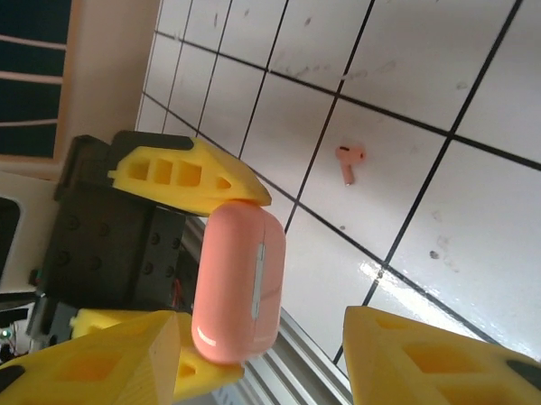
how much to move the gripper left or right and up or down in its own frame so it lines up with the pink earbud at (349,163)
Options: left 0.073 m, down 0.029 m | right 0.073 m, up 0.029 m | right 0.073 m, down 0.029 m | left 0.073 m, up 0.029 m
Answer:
right 0.073 m, down 0.029 m
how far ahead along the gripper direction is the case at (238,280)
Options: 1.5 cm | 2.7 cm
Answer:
2.7 cm
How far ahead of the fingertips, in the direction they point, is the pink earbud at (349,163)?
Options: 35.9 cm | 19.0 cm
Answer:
19.0 cm
